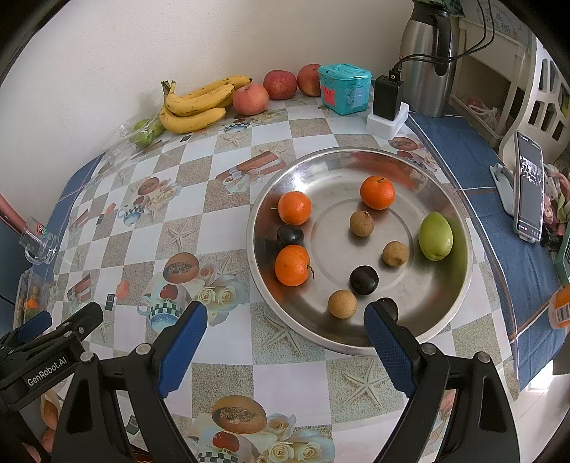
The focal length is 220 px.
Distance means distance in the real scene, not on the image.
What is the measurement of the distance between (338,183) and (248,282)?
0.161 metres

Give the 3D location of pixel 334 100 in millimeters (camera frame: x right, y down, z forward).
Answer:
(90, -257, 320)

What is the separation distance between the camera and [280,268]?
19.0 centimetres

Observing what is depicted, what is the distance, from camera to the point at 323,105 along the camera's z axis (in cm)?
36.6

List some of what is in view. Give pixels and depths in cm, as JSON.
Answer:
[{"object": "round metal tray", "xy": [460, 288], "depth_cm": 14.9}, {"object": "table", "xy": [228, 160], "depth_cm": 31.7}]

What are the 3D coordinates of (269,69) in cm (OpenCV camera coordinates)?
(-3.5, -41.9, 39.8)

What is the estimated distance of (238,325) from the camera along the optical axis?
0.654 ft

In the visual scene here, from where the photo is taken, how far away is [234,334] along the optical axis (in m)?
0.195

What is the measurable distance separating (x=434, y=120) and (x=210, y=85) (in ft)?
1.592

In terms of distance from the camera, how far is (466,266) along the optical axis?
155 millimetres

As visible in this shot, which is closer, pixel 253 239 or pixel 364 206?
pixel 253 239

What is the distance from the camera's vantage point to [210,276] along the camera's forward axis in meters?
0.229

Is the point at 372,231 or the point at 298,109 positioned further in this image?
the point at 298,109

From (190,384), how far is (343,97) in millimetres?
460

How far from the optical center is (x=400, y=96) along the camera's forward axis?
240 mm

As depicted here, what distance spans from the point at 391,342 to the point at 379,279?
133 millimetres

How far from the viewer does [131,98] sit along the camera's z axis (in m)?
0.389

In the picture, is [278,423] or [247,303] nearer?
[278,423]
